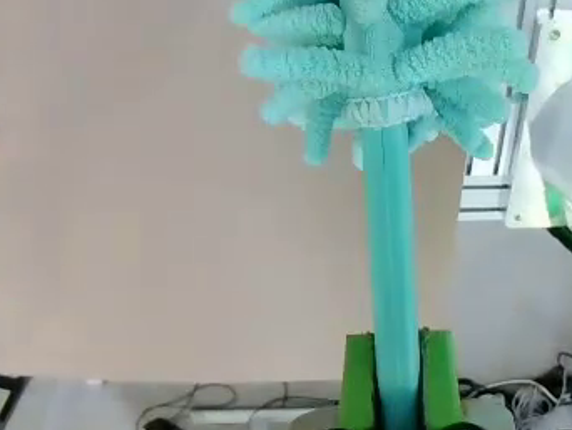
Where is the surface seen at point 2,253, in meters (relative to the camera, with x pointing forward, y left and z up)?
(0.498, 0.251, -0.035)

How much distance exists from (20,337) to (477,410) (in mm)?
545

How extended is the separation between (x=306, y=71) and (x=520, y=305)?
1.756 m

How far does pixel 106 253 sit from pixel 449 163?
0.940ft

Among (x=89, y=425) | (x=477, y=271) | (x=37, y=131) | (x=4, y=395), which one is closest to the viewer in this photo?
(x=37, y=131)

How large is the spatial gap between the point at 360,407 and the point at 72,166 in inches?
14.94

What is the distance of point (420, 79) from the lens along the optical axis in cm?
10.9

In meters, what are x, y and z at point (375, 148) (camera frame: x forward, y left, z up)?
(0.116, -0.017, 0.013)

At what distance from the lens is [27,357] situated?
0.579 meters

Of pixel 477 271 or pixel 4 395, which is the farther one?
pixel 4 395

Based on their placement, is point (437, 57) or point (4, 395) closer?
point (437, 57)

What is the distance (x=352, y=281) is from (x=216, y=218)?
0.419ft

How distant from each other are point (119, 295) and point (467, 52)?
18.37 inches

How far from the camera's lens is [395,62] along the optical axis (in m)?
0.109

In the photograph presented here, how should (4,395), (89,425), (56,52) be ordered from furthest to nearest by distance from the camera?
1. (89,425)
2. (4,395)
3. (56,52)

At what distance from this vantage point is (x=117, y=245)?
19.27 inches

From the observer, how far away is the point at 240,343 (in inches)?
21.95

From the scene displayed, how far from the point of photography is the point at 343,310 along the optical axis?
53.2cm

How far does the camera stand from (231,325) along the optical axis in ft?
1.784

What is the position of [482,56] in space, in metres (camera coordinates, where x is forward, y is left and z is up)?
(0.105, -0.036, 0.029)

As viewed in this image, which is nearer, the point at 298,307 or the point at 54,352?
the point at 298,307

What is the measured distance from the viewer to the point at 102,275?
51.0 centimetres

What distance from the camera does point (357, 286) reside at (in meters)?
0.514
